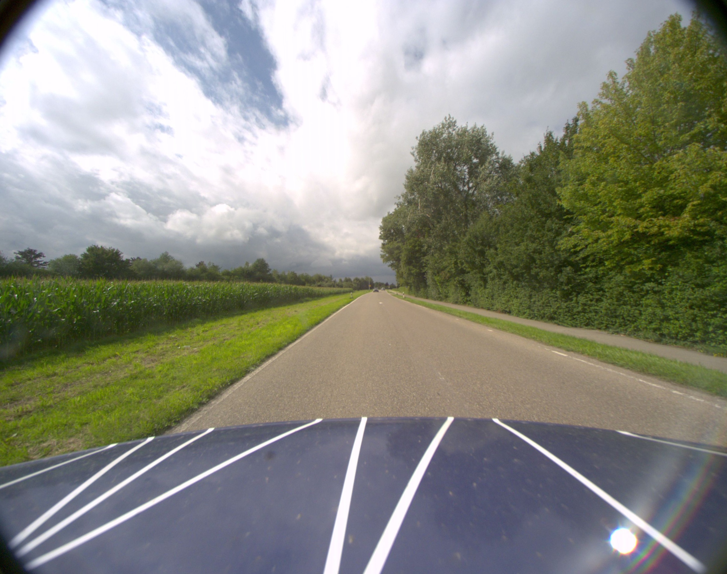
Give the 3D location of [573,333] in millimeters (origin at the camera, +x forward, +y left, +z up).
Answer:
(10578, -8623, -1806)

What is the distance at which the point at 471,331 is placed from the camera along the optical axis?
926 centimetres

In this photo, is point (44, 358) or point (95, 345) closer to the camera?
point (44, 358)

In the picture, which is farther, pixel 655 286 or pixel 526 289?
pixel 526 289

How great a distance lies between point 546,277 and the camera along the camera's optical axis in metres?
12.0

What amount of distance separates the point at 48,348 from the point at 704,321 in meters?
18.5

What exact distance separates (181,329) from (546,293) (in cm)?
1737

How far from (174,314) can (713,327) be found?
1878 centimetres

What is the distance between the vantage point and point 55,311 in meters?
7.97

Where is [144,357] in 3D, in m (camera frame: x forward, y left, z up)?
(6.47, 5.60, -1.72)

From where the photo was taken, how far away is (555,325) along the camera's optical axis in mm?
12971

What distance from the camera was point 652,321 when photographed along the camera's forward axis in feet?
29.4

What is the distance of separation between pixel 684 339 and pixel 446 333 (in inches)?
284

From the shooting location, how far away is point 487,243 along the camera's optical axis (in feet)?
66.4

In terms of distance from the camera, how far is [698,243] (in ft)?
28.9

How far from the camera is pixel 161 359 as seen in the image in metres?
6.42

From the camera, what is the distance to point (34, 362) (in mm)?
6043

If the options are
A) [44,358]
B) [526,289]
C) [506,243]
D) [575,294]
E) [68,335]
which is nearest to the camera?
[44,358]

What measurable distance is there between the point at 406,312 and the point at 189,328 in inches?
452

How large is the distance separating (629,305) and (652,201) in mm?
3921

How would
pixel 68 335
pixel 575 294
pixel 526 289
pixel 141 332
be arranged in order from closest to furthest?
pixel 68 335 → pixel 141 332 → pixel 575 294 → pixel 526 289

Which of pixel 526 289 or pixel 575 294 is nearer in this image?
pixel 575 294

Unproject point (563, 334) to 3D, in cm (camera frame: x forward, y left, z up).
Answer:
(1025, -797, -179)
